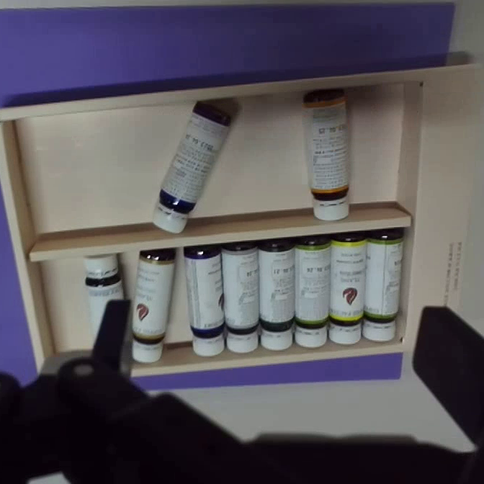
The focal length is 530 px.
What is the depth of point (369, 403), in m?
0.420
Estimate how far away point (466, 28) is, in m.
0.325
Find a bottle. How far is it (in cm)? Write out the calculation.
Position in the image: (208, 121)
Endpoints: (165, 229), (216, 107)
Apparent size = √((216 − 165)² + (229 − 107)²) = 132 px
Actual size ≈ 8.0 cm
Depth = focal length × actual size ÷ apparent size = 530 × 8.0 ÷ 132 = 32.1 cm
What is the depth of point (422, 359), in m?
0.157
